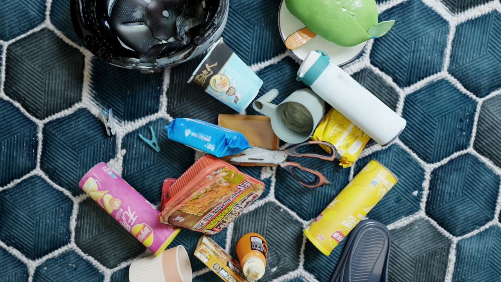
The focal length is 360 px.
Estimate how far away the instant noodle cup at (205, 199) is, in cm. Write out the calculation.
Edges: (162, 189), (264, 189)
Real size parallel to the image plane ≈ 19.8 cm
Size in pixels = 264 - 162 = 102 px
Depth = focal length * real size / size in pixels = 360 * 19.8 / 102 = 69.9 cm
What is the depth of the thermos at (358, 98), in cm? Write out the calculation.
Edges: (303, 60), (398, 135)
Real size parallel to the image plane ≈ 23.3 cm
Size in pixels = sqrt((398 - 303)^2 + (135 - 60)^2) = 121 px
Depth = focal length * real size / size in pixels = 360 * 23.3 / 121 = 69.3 cm
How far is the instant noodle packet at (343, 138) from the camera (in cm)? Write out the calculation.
Edges: (319, 123), (359, 154)
Real size parallel to the image plane ≈ 10.5 cm
Size in pixels = sqrt((359 - 319)^2 + (154 - 123)^2) = 51 px
Depth = focal length * real size / size in pixels = 360 * 10.5 / 51 = 74.1 cm
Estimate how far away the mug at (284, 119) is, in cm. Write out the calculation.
Edges: (252, 107), (324, 107)
Real size parallel to the image plane ≈ 14.1 cm
Size in pixels = 324 - 252 = 72 px
Depth = focal length * real size / size in pixels = 360 * 14.1 / 72 = 70.5 cm
